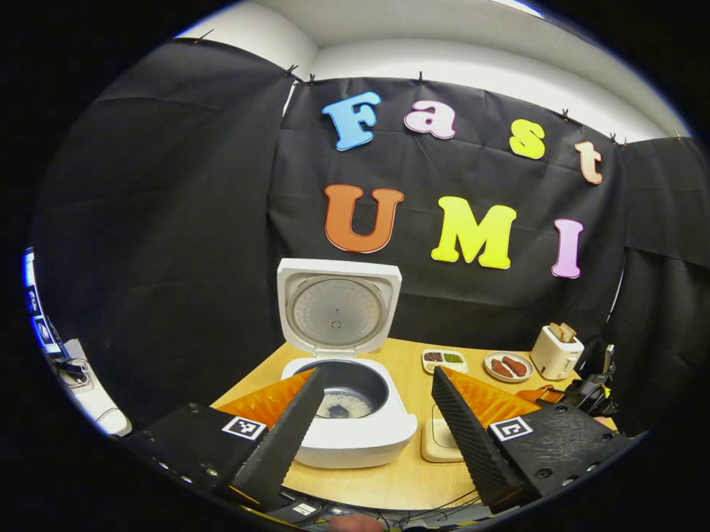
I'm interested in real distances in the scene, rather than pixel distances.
**Question:** For the log: distance between the spot at pixel column 357, row 168 and the spot at pixel column 496, row 258?
**Answer:** I get 0.758 meters.

**Question:** Determine the distance from the spot at pixel column 408, row 316 to the spot at pixel column 231, row 307.
**Answer:** Roughly 0.779 meters.

**Question:** Under 0.22 meters from the camera, the spot at pixel column 395, row 292? Return a boolean.
**Answer:** false

**Question:** Would the spot at pixel column 465, row 424 be more than 0.2 meters from the camera in this shot? Return a boolean.
**Answer:** false

**Question:** Tell me the distance from the camera to the spot at pixel column 237, row 137.
**Answer:** The camera is 0.770 meters from the spot at pixel column 237, row 137.

**Question:** I'd like to know the distance between the spot at pixel column 237, row 137 and the spot at pixel column 465, row 424.
**Answer:** About 1.130 meters.

